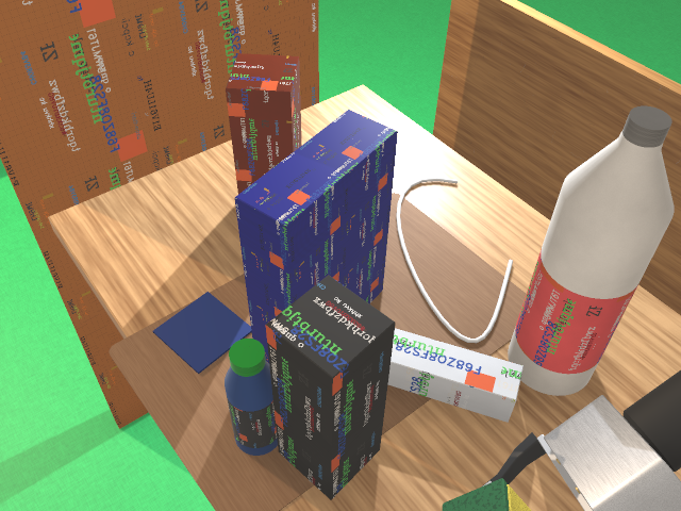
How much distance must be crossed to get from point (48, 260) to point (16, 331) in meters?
0.673

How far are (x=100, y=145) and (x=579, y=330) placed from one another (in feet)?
2.421

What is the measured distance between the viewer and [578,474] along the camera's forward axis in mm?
478

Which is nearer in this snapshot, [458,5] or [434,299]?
[434,299]

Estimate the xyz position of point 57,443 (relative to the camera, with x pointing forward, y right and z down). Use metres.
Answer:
(1.458, -0.606, 0.403)

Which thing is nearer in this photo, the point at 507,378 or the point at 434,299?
the point at 507,378

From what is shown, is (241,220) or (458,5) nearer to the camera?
(241,220)

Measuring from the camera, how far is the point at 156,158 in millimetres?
1105

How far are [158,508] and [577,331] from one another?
1034mm

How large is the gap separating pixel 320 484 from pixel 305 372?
168 millimetres

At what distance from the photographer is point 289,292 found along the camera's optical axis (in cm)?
60.6

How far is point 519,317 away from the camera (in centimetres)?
69.8

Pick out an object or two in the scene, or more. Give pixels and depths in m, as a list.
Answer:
- tile (202, 331): 0.752 m
- bottle (251, 398): 0.585 m
- box (454, 375): 0.673 m

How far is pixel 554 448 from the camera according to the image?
1.678 ft

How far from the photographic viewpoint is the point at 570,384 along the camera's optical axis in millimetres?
695

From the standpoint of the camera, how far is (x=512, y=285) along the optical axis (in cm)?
81.0

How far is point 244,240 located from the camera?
60.2 cm

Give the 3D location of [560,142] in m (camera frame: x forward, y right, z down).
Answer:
(1.070, 0.339, -0.175)
